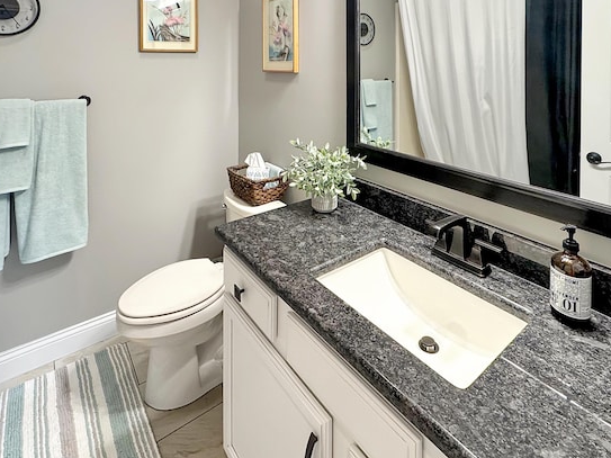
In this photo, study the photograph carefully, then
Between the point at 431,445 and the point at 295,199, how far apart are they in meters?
1.46

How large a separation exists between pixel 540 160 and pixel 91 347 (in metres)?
2.16

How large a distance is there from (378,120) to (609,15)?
73 cm

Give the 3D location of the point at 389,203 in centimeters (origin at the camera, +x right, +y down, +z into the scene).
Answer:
(28, -9, 144)

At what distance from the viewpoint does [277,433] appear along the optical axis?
1107 mm

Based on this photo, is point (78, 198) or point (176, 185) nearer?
point (78, 198)

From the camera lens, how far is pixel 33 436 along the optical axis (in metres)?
1.70

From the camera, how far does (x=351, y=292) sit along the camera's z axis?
3.81 ft

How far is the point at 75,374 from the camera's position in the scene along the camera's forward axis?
6.69ft

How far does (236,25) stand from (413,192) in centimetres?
150

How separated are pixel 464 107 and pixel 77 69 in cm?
164

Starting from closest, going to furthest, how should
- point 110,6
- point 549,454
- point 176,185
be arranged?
point 549,454, point 110,6, point 176,185

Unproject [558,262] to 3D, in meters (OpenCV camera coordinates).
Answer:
(0.51, 0.07, 0.88)

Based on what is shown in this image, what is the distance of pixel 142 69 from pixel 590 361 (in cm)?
208

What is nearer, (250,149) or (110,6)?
(110,6)

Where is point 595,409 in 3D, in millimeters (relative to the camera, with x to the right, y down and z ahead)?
(434, 269, 654)

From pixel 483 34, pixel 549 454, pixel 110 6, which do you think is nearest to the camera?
pixel 549 454

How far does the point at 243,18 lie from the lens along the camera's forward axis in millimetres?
2255

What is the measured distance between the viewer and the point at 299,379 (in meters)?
1.00

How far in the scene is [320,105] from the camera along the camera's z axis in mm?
1782

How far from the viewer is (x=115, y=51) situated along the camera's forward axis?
199 centimetres

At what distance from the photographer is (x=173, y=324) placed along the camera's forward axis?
1681 millimetres

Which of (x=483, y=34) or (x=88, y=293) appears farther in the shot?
(x=88, y=293)
